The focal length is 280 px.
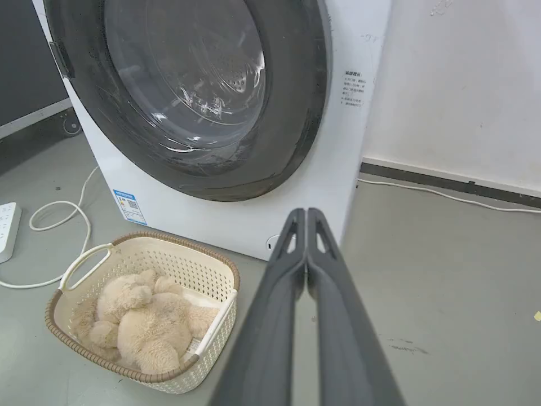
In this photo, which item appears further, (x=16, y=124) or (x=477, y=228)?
(x=16, y=124)

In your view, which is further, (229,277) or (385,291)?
(385,291)

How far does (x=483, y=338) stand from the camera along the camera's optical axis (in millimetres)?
547

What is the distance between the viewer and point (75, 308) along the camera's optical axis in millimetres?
537

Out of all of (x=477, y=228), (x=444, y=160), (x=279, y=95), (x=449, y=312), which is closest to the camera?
(x=279, y=95)

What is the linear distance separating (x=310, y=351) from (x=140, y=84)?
618 millimetres

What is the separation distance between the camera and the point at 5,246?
2.519ft

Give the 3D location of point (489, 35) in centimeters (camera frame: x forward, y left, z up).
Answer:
(64.5, -57.3, 44.2)

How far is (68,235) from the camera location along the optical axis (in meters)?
0.83

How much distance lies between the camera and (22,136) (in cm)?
131.3

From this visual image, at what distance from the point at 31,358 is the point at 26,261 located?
0.962 ft

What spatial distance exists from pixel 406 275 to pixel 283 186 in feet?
1.39

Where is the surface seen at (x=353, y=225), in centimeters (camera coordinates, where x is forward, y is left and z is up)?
(82.4, -25.4, -6.9)

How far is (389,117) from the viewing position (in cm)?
87.2

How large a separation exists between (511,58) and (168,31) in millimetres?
842

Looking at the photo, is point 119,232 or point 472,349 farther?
point 119,232

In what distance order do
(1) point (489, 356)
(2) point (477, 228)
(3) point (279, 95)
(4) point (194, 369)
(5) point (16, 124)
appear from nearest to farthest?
(3) point (279, 95), (4) point (194, 369), (1) point (489, 356), (2) point (477, 228), (5) point (16, 124)

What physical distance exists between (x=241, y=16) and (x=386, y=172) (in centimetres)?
77.9

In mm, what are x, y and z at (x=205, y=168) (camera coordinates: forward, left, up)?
(522, 117, 64)

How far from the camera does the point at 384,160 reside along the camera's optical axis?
96.7cm

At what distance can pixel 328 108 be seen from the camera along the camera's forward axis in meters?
0.40

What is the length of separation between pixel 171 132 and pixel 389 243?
631 millimetres

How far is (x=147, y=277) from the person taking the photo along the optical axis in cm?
61.8
